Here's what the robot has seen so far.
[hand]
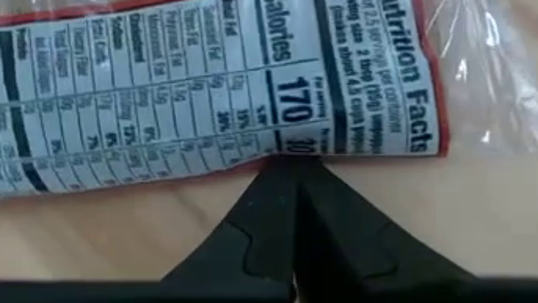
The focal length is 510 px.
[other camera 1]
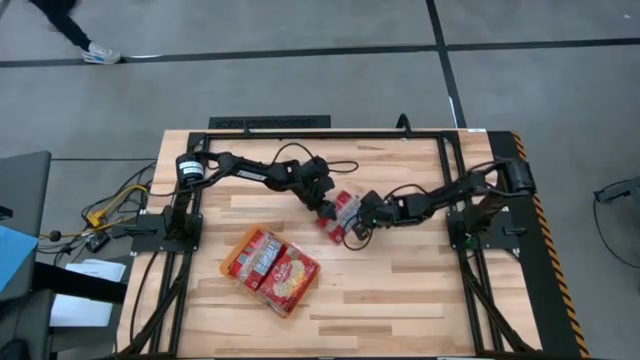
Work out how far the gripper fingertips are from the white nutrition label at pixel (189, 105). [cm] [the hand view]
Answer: 2.7 cm
